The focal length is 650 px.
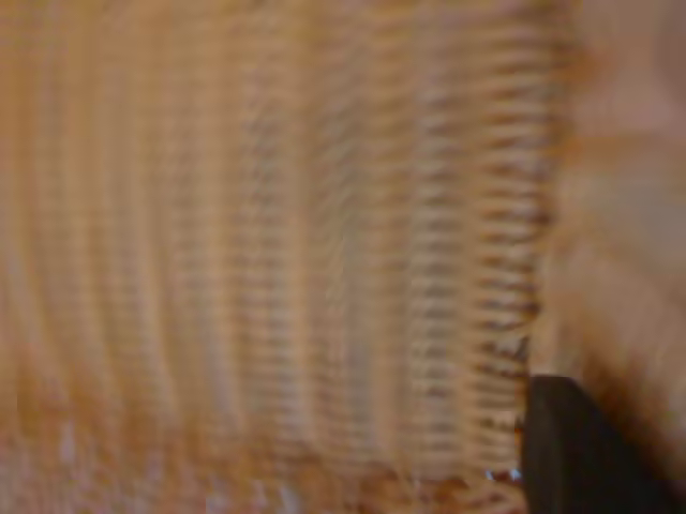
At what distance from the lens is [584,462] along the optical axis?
94mm

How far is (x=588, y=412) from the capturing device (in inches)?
4.27

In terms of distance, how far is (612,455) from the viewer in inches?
3.80

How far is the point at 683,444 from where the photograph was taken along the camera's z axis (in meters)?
0.107

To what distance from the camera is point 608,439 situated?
0.332 ft

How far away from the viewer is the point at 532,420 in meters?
0.120

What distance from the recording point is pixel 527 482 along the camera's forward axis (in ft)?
0.398
